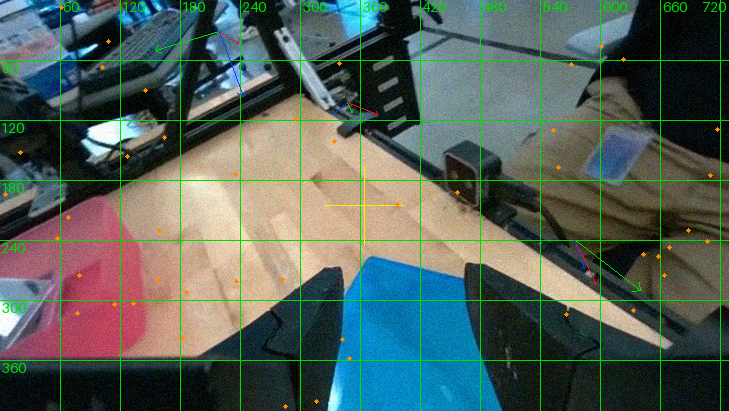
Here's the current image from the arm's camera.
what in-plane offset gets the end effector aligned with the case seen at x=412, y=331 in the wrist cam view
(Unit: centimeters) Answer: Right: 2.1 centimetres / down: 11.2 centimetres.
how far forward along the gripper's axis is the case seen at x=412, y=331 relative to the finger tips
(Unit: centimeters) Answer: 11.6 centimetres.
